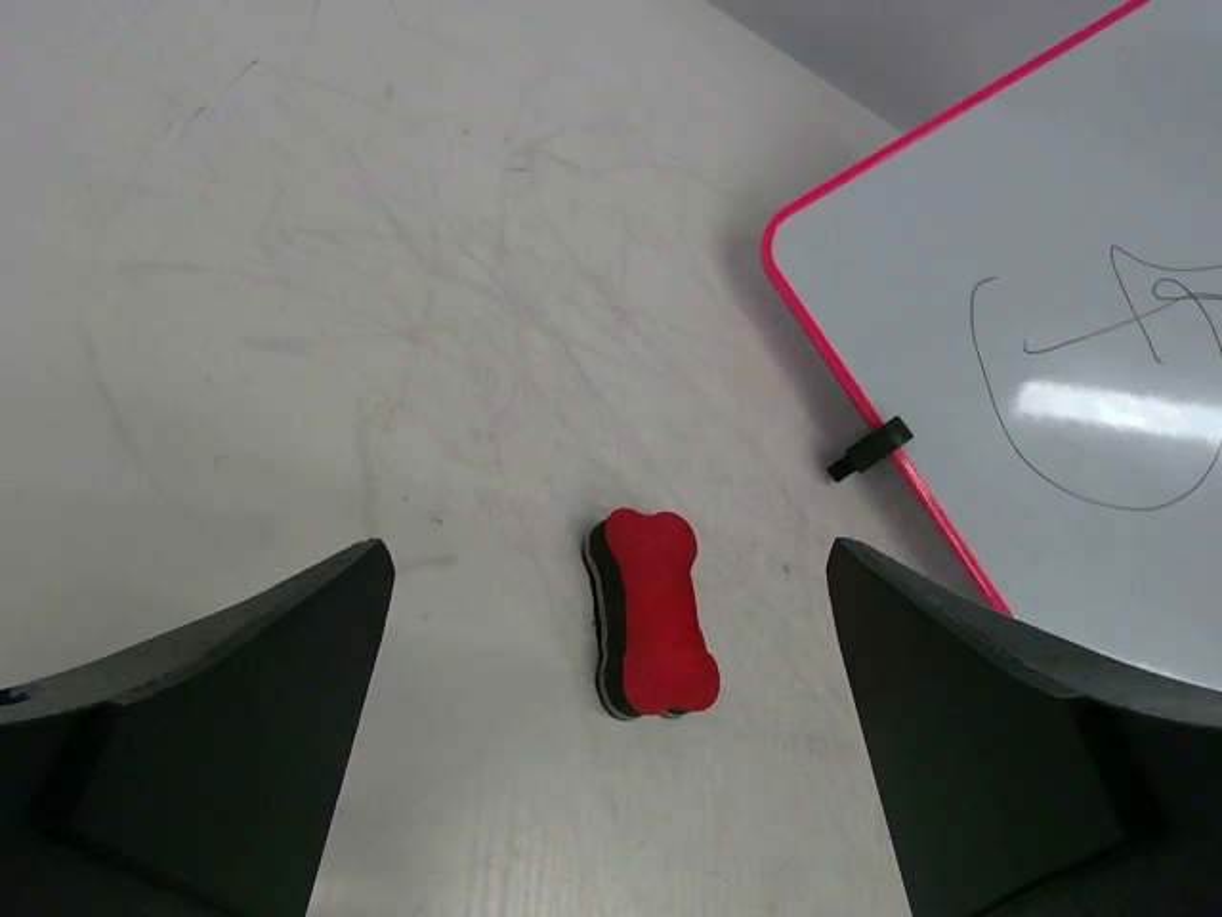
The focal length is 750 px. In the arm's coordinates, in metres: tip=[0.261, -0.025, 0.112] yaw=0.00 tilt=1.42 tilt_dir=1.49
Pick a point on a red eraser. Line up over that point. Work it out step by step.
Red eraser: at (655, 660)
Spot straight below the gripper: (450, 674)
Error right in the picture ~ 0.064 m
Error up in the picture ~ 0.009 m
Picture right, in the arm's axes = (cos(yaw), sin(yaw)) = (cos(0.00), sin(0.00)) = (1.000, 0.000)
Picture up, in the arm's axes = (-sin(yaw), cos(yaw)) = (0.000, 1.000)
Move = error right * picture right + error up * picture up = 0.064 * (1.000, 0.000) + 0.009 * (0.000, 1.000) = (0.064, 0.009) m
Target = tip + move = (0.261, -0.025) + (0.064, 0.009) = (0.325, -0.016) m
Distance to move = sqrt(0.064**2 + 0.009**2) = 0.065 m
Lined up to begin with (within 0.02 m)? 0.065 >= 0.02, so no
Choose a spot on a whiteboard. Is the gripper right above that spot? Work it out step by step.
Whiteboard: at (1003, 281)
Spot straight below the gripper: (450, 674)
Error right in the picture ~ 0.232 m
Error up in the picture ~ 0.201 m
Picture right, in the arm's axes = (cos(yaw), sin(yaw)) = (cos(0.00), sin(0.00)) = (1.000, 0.000)
Picture up, in the arm's axes = (-sin(yaw), cos(yaw)) = (0.000, 1.000)
Move = error right * picture right + error up * picture up = 0.232 * (1.000, 0.000) + 0.201 * (0.000, 1.000) = (0.232, 0.201) m
Target = tip + move = (0.261, -0.025) + (0.232, 0.201) = (0.493, 0.176) m
Distance to move = sqrt(0.232**2 + 0.201**2) = 0.307 m
Lined up (within 0.02 m)? 0.307 >= 0.02, so no
